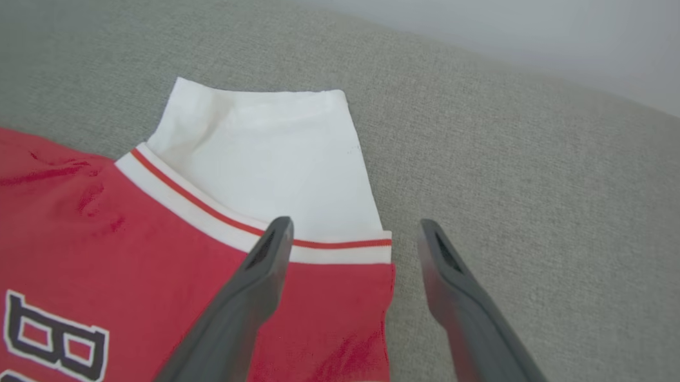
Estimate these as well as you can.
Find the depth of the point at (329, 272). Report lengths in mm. 169 mm from the camera.
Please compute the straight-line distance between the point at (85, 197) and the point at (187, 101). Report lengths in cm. Somewhere around 7.9 cm.
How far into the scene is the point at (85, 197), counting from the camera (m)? Looks like 0.180 m.
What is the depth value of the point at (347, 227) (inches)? That's 7.2 in.
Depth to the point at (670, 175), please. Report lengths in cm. That's 22.2 cm.
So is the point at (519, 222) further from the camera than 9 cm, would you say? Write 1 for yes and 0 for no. 1
